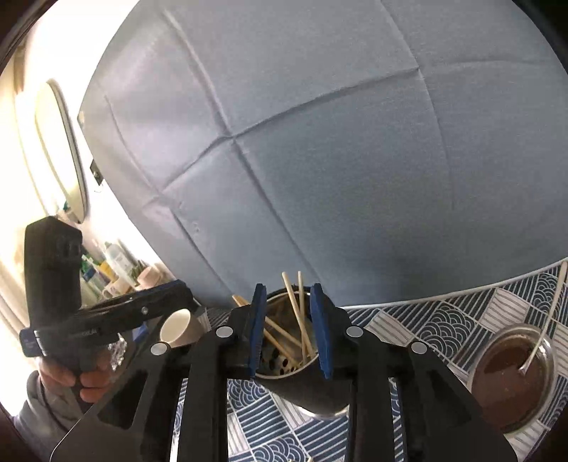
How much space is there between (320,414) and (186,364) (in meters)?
0.25

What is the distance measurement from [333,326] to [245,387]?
314 mm

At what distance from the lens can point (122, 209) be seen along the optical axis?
16.34 inches

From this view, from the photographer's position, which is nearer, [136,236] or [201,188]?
[201,188]

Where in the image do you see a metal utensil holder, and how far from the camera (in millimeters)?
[312,387], 153 millimeters

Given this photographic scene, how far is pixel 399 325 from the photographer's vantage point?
272 millimetres

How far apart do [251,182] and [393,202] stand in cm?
16.0

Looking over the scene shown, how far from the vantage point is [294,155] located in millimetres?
211

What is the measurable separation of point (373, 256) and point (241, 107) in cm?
22.8

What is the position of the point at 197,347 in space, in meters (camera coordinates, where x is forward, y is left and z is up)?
(0.066, 0.030, -0.040)

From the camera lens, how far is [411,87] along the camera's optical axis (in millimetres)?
130

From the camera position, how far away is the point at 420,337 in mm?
238

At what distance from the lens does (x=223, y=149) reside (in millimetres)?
233

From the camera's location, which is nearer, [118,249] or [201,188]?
[201,188]

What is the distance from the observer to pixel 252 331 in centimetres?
8.1

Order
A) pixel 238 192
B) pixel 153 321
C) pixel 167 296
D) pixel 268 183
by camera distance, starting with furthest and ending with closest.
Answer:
pixel 153 321 > pixel 238 192 > pixel 268 183 > pixel 167 296

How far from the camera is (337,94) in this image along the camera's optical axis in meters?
0.16

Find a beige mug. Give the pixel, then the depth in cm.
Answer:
[179,328], 42.4 cm

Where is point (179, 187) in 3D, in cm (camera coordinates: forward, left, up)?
(29.6, 15.5, 7.3)
